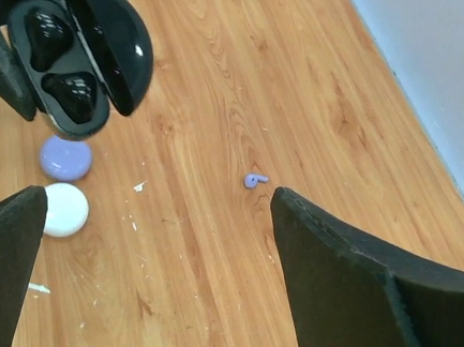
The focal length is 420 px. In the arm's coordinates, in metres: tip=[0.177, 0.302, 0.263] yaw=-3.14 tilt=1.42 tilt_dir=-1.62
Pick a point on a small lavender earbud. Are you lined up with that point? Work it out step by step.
Small lavender earbud: pixel (251, 180)
Where the gripper would land if it went straight down: (58, 309)
Gap right in the image ≈ 0.191 m
Gap up in the image ≈ 0.150 m
Image right, in the arm's axes = (cos(yaw), sin(yaw)) = (cos(-3.14), sin(-3.14)) = (-1.000, -0.002)
Image up, in the arm's axes = (-sin(yaw), cos(yaw)) = (0.002, -1.000)
Move = gap right * image right + gap up * image up = 0.191 * (-1.000, -0.002) + 0.150 * (0.002, -1.000) = (-0.191, -0.150) m
Target = tip + move = (0.177, 0.302) + (-0.191, -0.150) = (-0.014, 0.152) m
Distance to move = sqrt((-0.191)^2 + (-0.150)^2) = 0.243 m
Lined up (within 0.02 m)? 0.243 >= 0.02, so no
